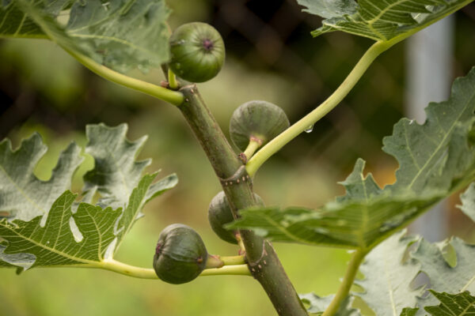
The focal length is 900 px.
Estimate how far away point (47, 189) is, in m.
0.525
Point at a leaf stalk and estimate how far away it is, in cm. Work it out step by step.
Position in the image: (318, 110)
Edge pixels: (248, 172), (391, 41)
Apparent span = √((391 − 248)² + (172 − 41)²) = 194 px
Actual span ≈ 9.5 cm
Depth = focal length × actual span / apparent span = 900 × 9.5 / 194 = 44.1 cm
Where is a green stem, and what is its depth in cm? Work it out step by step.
Position in the image: (152, 273)
Edge pixels: (87, 265), (250, 273)
Apparent span = √((250 − 87)² + (273 − 265)²) = 163 px
Actual span ≈ 8.4 cm
Depth = focal length × actual span / apparent span = 900 × 8.4 / 163 = 46.4 cm
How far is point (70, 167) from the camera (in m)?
0.526
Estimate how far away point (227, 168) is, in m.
0.429
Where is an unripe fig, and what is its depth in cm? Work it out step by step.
Position in the image: (179, 254)
Edge pixels: (176, 284), (183, 224)
Apparent span = √((183 − 176)² + (284 − 224)²) = 60 px
Actual span ≈ 3.0 cm
Depth = focal length × actual span / apparent span = 900 × 3.0 / 60 = 45.0 cm
